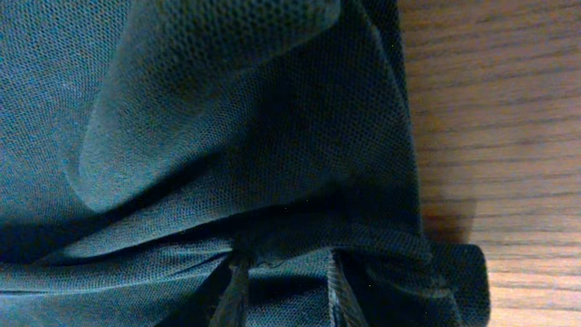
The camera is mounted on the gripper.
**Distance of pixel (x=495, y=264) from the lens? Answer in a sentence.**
The scene depth at pixel (x=495, y=264) is 8.9 cm.

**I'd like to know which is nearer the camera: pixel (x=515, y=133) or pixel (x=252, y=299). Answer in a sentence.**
Depth-wise, of pixel (x=515, y=133) and pixel (x=252, y=299), the nearer is pixel (x=515, y=133).

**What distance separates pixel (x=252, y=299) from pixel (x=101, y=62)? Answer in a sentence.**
The distance separating pixel (x=252, y=299) and pixel (x=101, y=62) is roughly 8.7 cm.

